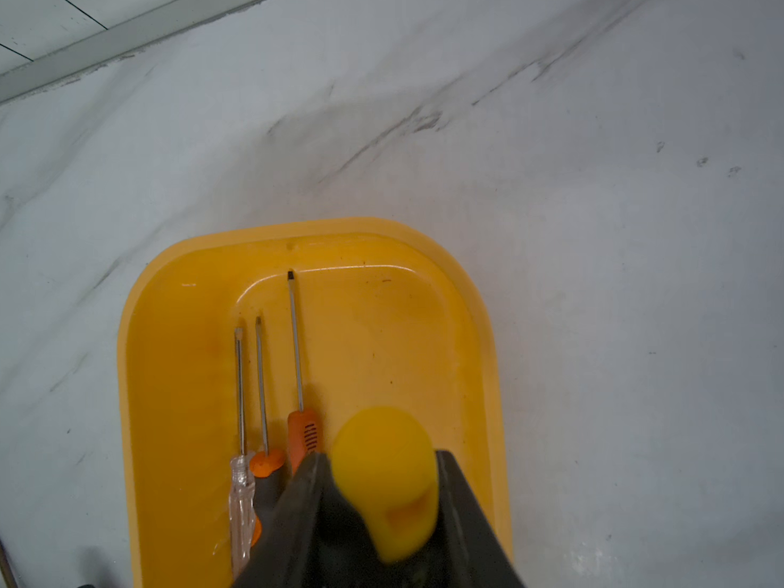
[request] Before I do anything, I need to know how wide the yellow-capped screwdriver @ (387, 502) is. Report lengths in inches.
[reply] about 0.7 inches
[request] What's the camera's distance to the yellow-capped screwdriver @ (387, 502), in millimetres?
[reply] about 69 millimetres
